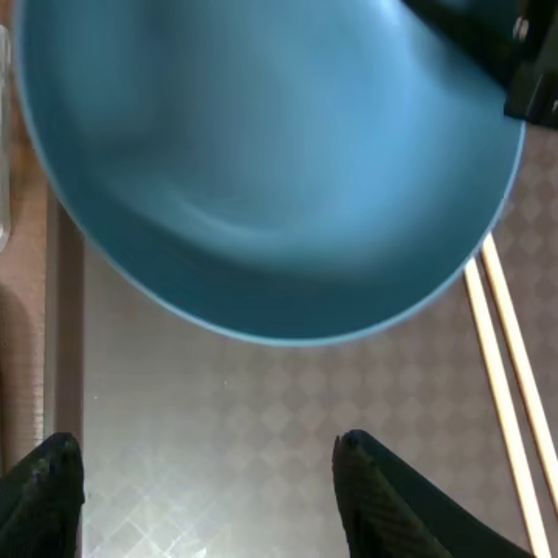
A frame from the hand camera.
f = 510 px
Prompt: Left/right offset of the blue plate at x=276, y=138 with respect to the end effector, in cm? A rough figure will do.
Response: 3 centimetres right

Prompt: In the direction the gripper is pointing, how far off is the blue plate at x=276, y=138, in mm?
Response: 179 millimetres

